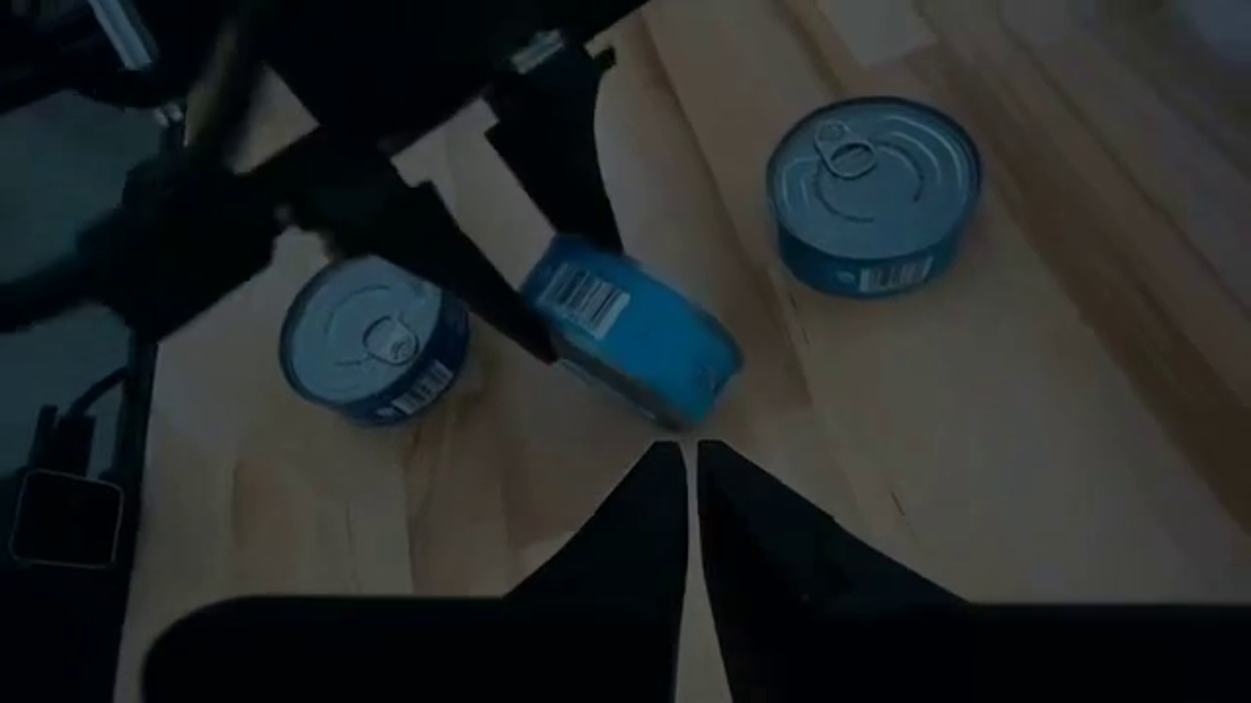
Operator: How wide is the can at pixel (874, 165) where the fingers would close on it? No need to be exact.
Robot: Probably around 0.08 meters.
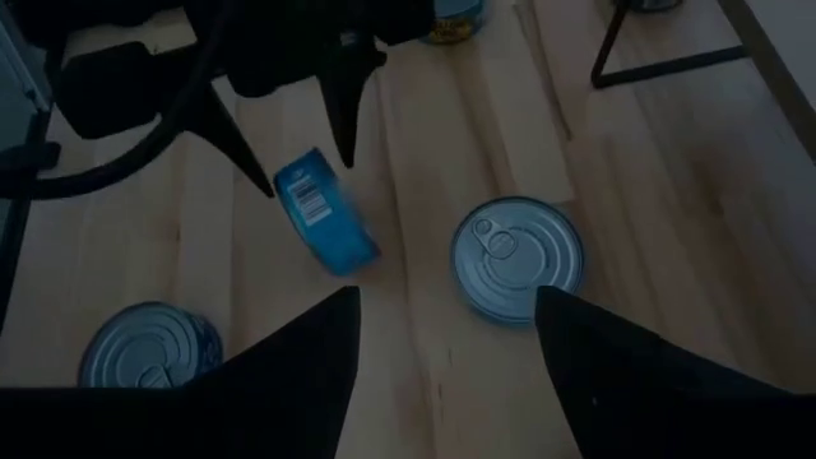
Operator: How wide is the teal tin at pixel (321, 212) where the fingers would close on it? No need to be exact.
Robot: Probably around 0.04 meters.
